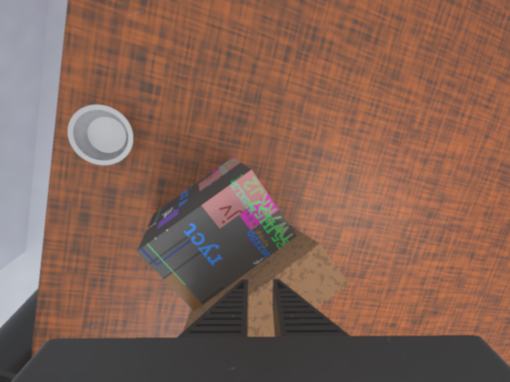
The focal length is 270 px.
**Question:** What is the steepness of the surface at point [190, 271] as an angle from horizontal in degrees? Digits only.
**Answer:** 0

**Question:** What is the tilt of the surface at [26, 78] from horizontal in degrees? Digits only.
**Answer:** 90

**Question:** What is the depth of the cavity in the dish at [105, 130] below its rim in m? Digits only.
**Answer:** 0.02

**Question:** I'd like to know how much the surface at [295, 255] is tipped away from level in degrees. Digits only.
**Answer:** 74

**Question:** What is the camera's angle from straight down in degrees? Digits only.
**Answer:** 18

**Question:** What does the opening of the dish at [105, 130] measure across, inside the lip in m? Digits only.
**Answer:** 0.05

